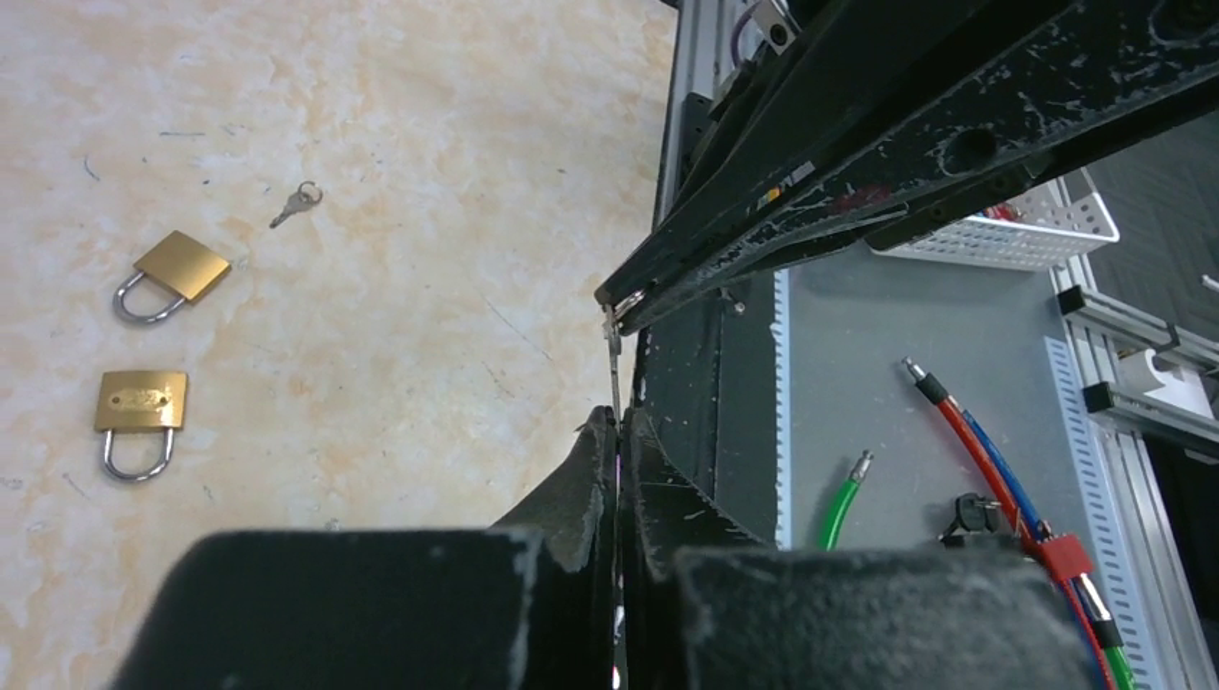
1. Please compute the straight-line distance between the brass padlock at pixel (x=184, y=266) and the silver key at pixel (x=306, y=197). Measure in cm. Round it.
9
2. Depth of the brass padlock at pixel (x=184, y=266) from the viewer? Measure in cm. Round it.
35
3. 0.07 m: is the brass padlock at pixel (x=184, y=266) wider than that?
No.
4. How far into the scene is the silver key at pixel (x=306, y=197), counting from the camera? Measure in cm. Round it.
41
